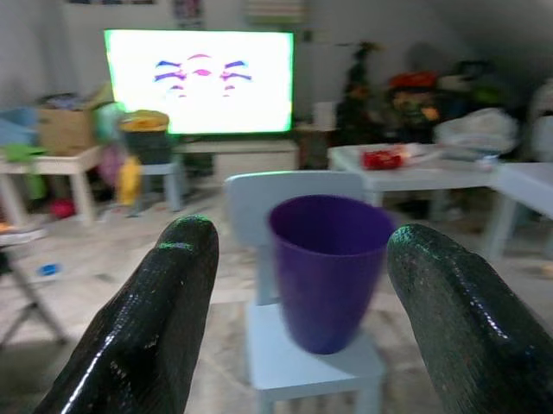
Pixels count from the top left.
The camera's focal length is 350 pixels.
Q: Which one is farther, camera-wise: point x=268, y=363 or point x=262, y=288?
A: Point x=262, y=288.
Q: I'm wondering how far point x=262, y=288 is from point x=361, y=191.
A: 37.6 centimetres.
Q: I need to know: is point x=244, y=234 over 50 centimetres from the camera? (yes/no)
A: Yes.
Q: From the camera, how far is point x=361, y=191?
A: 93.4 centimetres.
Q: How far apart are point x=268, y=363 and point x=244, y=234 in real space, point to point?
A: 31.8 centimetres.
Q: Point x=263, y=195 closer than point x=499, y=178? (yes/no)
A: No.
Q: How far would I have to move to get from point x=499, y=178 to point x=409, y=228 in a straight line?
A: 71.4 centimetres.
